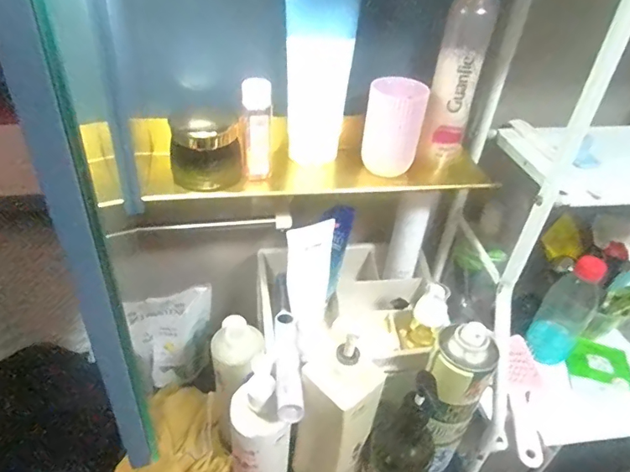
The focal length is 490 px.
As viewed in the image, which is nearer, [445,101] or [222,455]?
[445,101]

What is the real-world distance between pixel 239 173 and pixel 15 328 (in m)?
0.345

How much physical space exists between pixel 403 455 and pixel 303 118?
382 millimetres

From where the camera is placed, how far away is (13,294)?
577 mm

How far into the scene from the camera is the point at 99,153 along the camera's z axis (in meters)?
0.544

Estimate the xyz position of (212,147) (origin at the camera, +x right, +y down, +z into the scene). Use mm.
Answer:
(-103, -88, 487)

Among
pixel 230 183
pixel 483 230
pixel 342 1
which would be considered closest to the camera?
pixel 342 1

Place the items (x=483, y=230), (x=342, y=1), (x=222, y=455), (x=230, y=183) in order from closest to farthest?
(x=342, y=1) → (x=230, y=183) → (x=222, y=455) → (x=483, y=230)

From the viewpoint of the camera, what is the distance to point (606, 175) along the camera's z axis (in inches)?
21.01

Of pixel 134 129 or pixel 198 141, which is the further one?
pixel 134 129

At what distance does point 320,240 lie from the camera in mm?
564

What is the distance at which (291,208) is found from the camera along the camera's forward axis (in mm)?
663

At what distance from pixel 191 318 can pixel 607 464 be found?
1.114 m

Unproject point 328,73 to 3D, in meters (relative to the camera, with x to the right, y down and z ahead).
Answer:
(0.013, -0.169, 0.512)

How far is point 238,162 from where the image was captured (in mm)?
508

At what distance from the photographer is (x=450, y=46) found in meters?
0.504

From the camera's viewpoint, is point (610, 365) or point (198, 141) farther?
point (610, 365)

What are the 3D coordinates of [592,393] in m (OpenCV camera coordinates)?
(0.388, 0.221, 0.698)

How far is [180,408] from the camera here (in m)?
0.666

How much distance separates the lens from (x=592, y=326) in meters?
0.753

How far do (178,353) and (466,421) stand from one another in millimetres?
397

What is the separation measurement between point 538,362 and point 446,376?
0.295m
